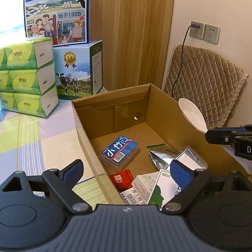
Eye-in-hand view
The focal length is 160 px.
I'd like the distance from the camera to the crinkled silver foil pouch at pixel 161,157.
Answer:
The camera is 0.329 metres from the crinkled silver foil pouch at pixel 161,157.
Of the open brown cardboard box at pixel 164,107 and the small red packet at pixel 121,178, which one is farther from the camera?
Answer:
The more distant is the open brown cardboard box.
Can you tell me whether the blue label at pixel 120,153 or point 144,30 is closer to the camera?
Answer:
The nearer one is the blue label at pixel 120,153.
